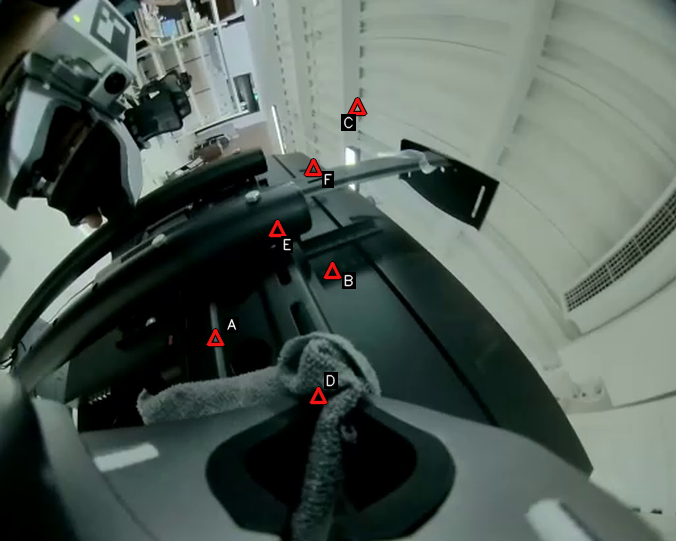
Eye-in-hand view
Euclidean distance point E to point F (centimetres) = 51.8
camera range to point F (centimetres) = 60.1
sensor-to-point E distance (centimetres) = 17.1
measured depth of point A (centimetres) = 13.6
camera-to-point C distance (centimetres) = 202.7
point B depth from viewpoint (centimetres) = 29.0
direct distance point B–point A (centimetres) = 18.5
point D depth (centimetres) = 8.7
